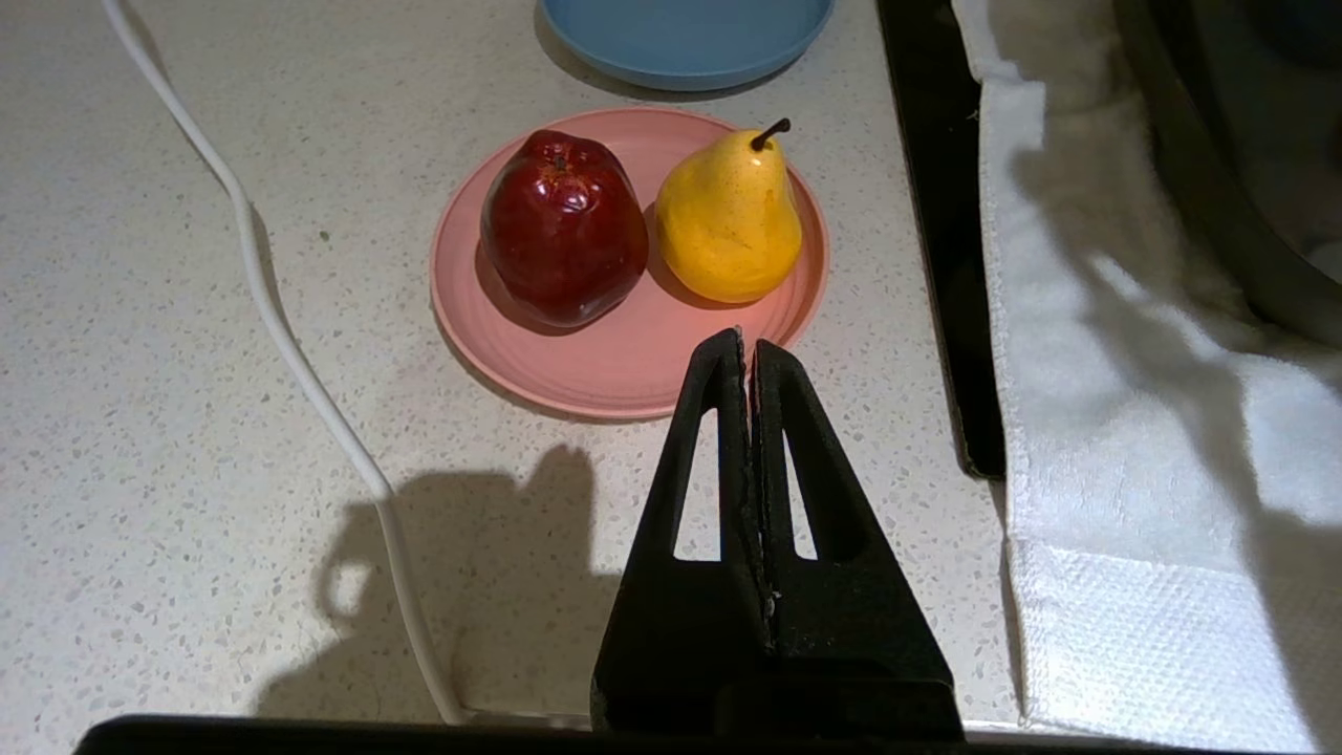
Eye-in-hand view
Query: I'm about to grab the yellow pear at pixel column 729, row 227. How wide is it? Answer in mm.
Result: About 62 millimeters
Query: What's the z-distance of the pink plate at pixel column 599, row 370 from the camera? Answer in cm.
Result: About 31.6 centimeters
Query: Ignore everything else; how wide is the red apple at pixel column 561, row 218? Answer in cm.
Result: About 6.5 centimeters
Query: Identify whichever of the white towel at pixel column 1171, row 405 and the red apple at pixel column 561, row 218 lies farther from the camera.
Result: The white towel
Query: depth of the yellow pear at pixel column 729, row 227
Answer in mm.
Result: About 289 millimeters
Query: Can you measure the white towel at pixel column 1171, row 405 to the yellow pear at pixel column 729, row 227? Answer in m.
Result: About 0.219 meters
